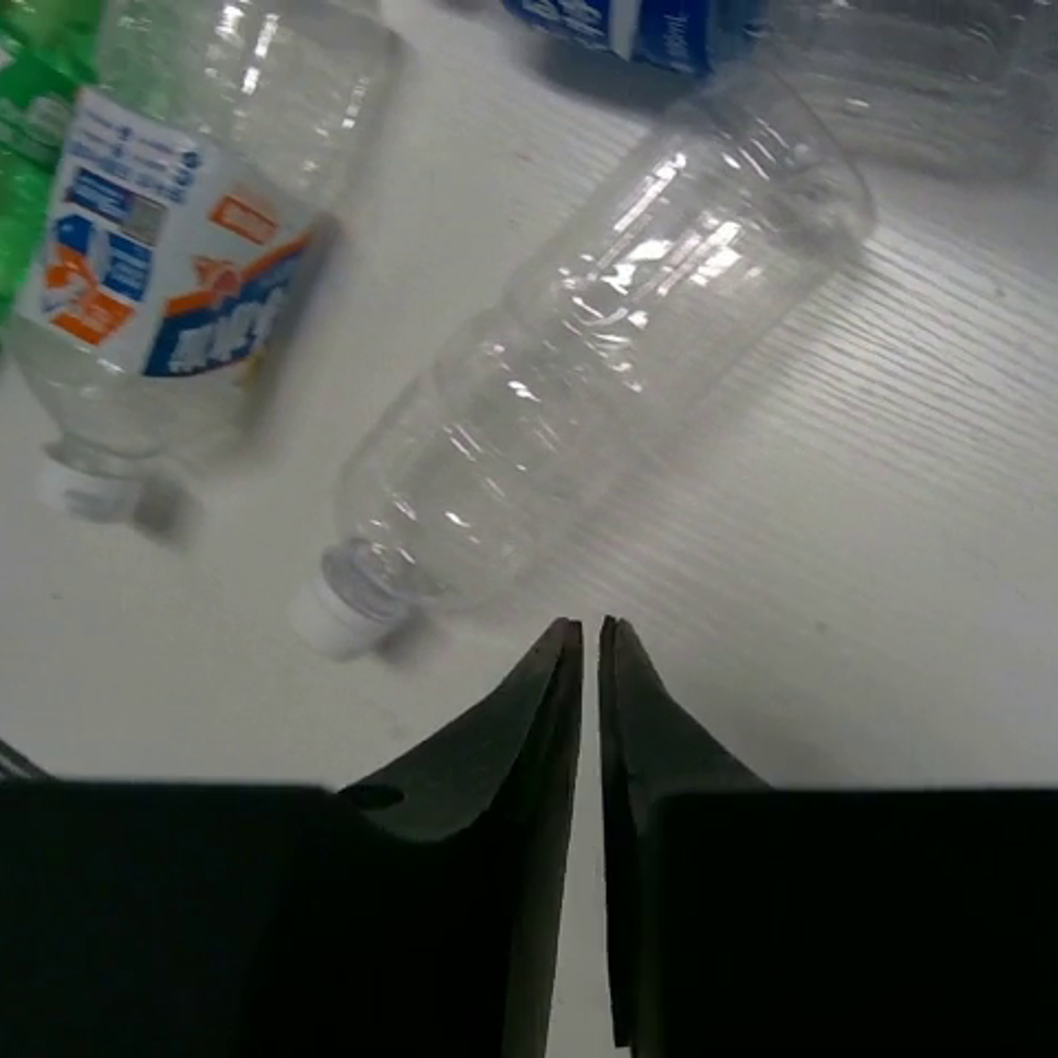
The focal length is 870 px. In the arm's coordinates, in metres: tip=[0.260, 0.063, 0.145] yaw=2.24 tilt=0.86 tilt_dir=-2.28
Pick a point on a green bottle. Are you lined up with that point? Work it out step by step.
Green bottle: at (3, 60)
Where the gripper would land if it went straight down: (699, 576)
Error right in the image ≈ -0.213 m
Error up in the image ≈ 0.161 m
Image right, in the arm's axes = (cos(yaw), sin(yaw)) = (cos(2.24), sin(2.24)) = (-0.620, 0.784)
Image up, in the arm's axes = (-sin(yaw), cos(yaw)) = (-0.784, -0.620)
Move = error right * image right + error up * image up = -0.213 * (-0.620, 0.784) + 0.161 * (-0.784, -0.620) = (0.006, -0.267) m
Target = tip + move = (0.260, 0.063) + (0.006, -0.267) = (0.266, -0.204) m
Distance to move = sqrt(0.006^2 + (-0.267)^2) = 0.267 m
Lined up (within 0.02 m)? 0.267 >= 0.02, so no
